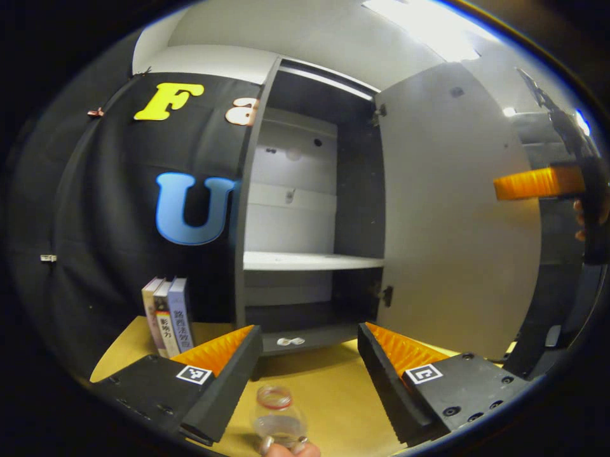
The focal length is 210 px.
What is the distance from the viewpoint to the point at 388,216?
0.49 m

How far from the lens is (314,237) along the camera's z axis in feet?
2.31

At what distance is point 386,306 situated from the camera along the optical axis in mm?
453

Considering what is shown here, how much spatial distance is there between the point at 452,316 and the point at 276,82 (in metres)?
0.83

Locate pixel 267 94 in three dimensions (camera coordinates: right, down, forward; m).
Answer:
(-0.083, -0.337, 0.351)

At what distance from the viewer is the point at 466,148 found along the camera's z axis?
0.921 ft

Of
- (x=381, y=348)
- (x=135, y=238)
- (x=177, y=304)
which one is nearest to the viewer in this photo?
(x=381, y=348)

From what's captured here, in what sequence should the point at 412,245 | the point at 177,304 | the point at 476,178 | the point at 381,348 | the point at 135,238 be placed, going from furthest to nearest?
the point at 135,238
the point at 412,245
the point at 177,304
the point at 476,178
the point at 381,348

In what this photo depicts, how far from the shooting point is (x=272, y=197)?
645 millimetres

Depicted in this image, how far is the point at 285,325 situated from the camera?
0.48 meters

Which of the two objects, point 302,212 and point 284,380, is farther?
point 302,212

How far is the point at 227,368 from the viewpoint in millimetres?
79

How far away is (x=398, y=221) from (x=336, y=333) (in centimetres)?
35.3

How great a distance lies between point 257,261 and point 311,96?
62.4 centimetres

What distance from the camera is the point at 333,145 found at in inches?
30.12

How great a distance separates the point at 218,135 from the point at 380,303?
0.94m

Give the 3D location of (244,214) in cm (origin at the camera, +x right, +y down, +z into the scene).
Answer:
(-10.0, -2.6, 32.8)

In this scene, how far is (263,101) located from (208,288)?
2.338 feet

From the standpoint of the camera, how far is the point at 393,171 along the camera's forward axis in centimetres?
47.8

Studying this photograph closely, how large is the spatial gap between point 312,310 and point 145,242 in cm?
66.1

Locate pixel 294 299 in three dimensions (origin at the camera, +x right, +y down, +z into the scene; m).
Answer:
(-0.036, 0.273, 0.645)

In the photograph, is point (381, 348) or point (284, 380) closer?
point (381, 348)

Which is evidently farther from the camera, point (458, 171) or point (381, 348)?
point (458, 171)
